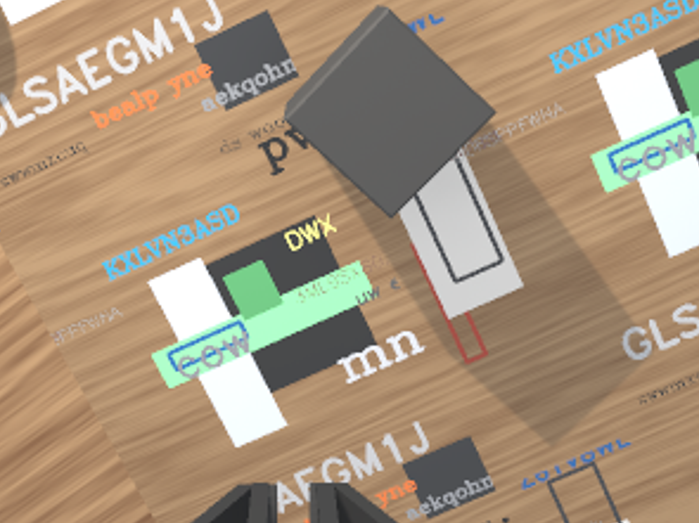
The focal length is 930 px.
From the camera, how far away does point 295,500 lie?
0.330 metres

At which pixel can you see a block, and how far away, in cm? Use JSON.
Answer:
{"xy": [387, 110], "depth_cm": 25.1}

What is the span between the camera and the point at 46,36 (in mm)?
281

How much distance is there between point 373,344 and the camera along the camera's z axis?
31.5cm

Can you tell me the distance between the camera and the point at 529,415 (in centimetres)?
32.4
